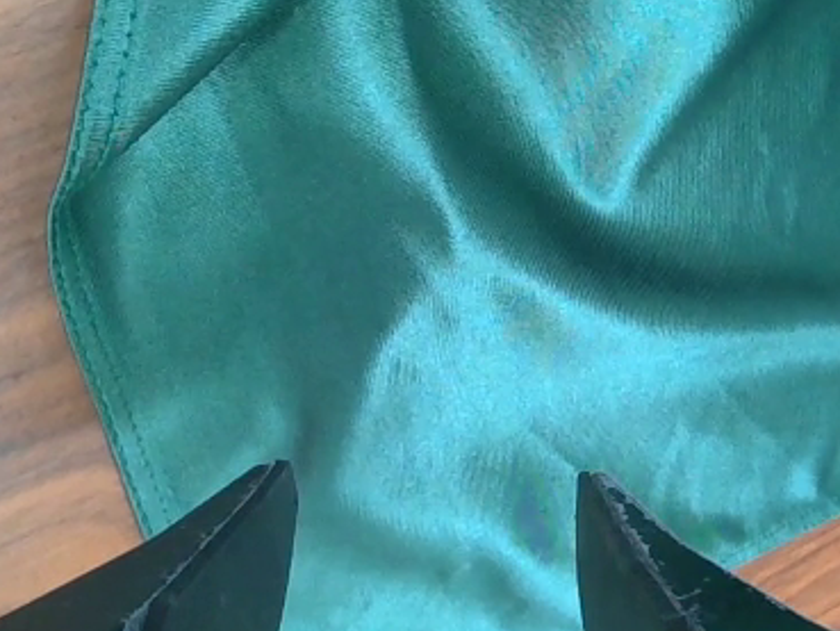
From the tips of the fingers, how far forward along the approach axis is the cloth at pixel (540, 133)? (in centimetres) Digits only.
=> 9.9
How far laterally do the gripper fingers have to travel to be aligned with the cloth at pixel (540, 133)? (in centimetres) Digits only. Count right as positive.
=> 2.3
